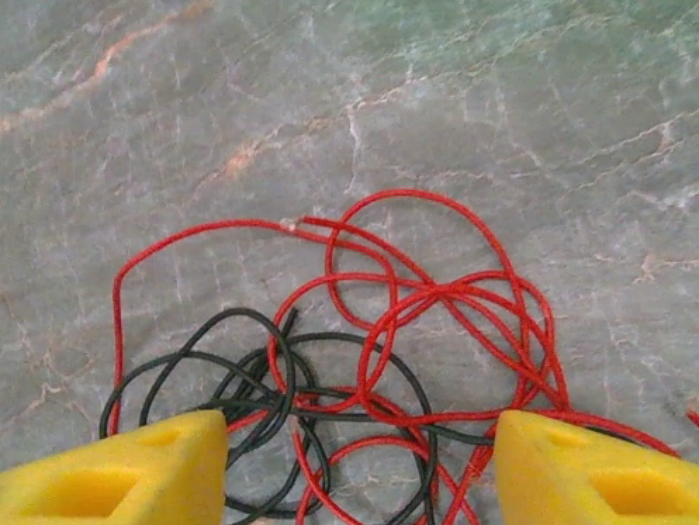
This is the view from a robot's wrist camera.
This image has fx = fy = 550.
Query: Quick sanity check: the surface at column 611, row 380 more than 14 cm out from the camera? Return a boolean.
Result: true
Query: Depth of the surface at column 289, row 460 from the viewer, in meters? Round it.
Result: The depth is 0.24 m.
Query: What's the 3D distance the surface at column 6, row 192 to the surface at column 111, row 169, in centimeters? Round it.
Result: Best guess: 7 cm.
